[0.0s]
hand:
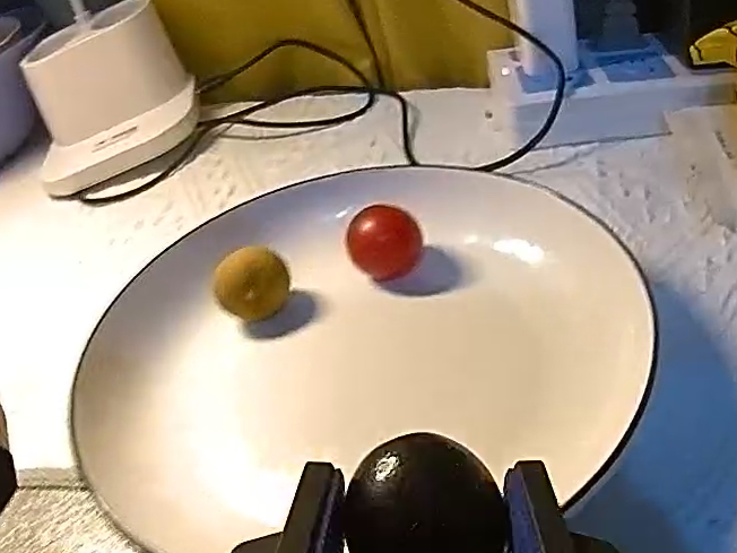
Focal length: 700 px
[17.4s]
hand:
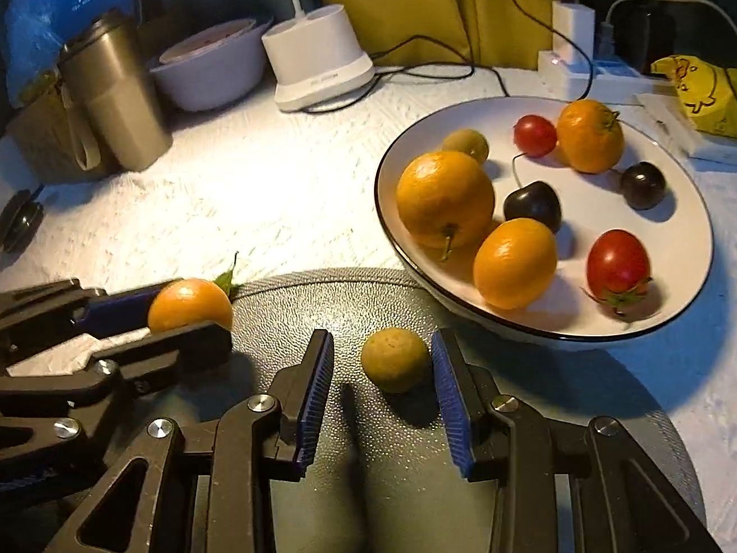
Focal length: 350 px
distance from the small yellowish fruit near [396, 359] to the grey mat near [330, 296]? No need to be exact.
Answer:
Around 6 cm, point to point.
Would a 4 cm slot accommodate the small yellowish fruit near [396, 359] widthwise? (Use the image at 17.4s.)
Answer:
yes
